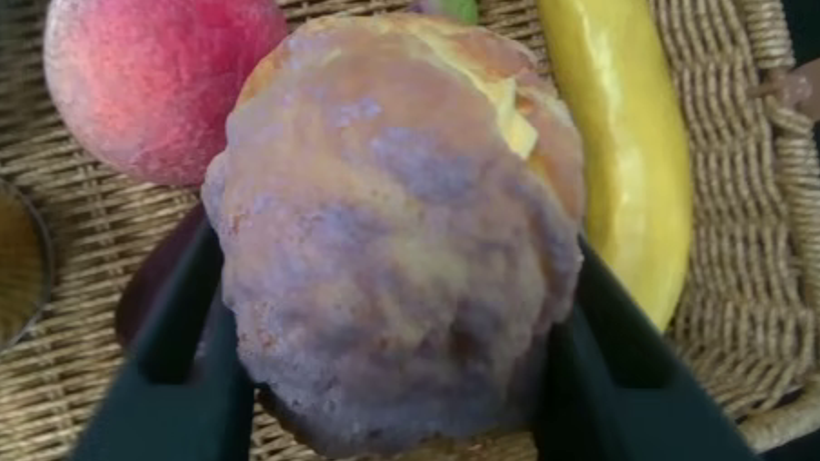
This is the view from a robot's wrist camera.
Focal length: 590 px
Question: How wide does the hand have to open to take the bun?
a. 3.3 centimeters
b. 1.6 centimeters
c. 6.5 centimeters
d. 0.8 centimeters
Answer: c. 6.5 centimeters

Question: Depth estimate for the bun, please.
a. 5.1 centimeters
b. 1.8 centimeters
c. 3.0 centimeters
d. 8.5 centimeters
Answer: d. 8.5 centimeters

